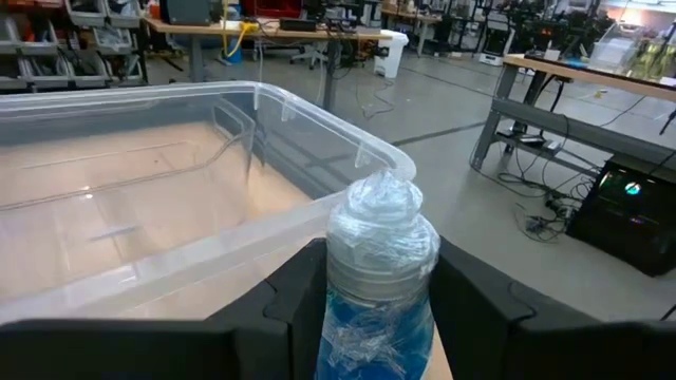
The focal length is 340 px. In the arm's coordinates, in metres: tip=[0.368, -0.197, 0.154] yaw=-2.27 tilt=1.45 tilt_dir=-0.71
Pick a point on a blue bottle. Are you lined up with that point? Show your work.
Blue bottle: at (380, 318)
Spot straight below the gripper: (372, 249)
Offset right in the image ≈ 0.001 m
Offset up in the image ≈ -0.021 m
Image right, in the arm's axes = (cos(yaw), sin(yaw)) = (cos(-2.27), sin(-2.27)) = (-0.644, -0.765)
Image up, in the arm's axes = (-sin(yaw), cos(yaw)) = (0.765, -0.644)
Move = offset right × image right + offset up × image up = 0.001 × (-0.644, -0.765) + (-0.021) × (0.765, -0.644) = (-0.017, 0.013) m
New position = tip + move = (0.368, -0.197) + (-0.017, 0.013) = (0.351, -0.184) m
Length of the move = √((-0.017)² + 0.013²) = 0.021 m
Lined up (within 0.02 m)? 0.021 ≥ 0.02, so no
